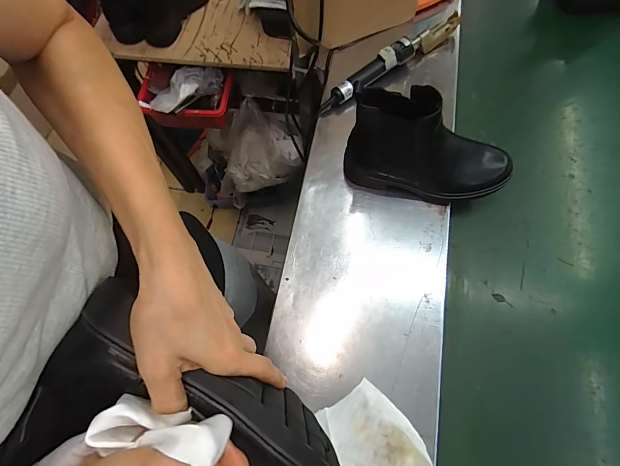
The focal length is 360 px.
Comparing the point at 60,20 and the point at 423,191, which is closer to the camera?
the point at 60,20

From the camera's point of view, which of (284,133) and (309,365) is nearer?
(309,365)

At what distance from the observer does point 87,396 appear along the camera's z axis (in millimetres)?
252

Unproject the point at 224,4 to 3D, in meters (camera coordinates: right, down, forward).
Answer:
(-0.206, -0.550, 0.857)

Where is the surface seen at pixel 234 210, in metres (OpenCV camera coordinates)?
(-0.310, -0.094, 1.457)

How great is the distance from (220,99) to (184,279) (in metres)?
0.70

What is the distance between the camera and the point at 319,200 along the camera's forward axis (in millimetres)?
566

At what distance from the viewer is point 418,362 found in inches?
18.13

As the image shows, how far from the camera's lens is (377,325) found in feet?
1.58

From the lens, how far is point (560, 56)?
32.26 inches

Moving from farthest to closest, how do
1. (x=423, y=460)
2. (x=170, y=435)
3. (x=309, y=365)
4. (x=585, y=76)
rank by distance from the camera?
(x=585, y=76) > (x=309, y=365) > (x=423, y=460) > (x=170, y=435)

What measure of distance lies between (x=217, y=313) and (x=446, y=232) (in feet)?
1.28

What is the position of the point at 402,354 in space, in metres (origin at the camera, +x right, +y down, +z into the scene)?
(0.120, 0.158, 0.464)

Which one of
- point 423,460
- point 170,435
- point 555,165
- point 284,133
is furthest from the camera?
point 284,133

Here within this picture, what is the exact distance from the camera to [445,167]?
503 mm

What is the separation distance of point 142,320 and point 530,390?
52.1 centimetres

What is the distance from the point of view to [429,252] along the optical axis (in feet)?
1.70

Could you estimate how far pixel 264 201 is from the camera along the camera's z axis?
136.6 cm

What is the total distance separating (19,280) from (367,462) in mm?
386

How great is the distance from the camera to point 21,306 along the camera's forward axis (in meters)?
0.17

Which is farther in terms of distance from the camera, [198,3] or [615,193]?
[198,3]

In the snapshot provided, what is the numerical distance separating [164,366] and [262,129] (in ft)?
2.76

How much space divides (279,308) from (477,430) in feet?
1.07
